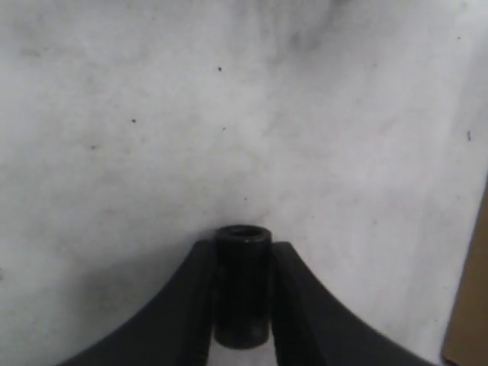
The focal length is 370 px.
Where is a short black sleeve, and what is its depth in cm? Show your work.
Location: (242, 287)
Edges: (243, 225), (243, 349)
Span in the image = 349 − 225 = 124 px
Physical span ≈ 3.5 cm
Depth = focal length × physical span ÷ span in the image = 370 × 3.5 ÷ 124 = 10.4 cm
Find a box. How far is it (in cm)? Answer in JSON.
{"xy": [469, 306], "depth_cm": 15.0}
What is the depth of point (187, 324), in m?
0.07
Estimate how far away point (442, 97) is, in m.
0.15
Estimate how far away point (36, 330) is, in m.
0.10
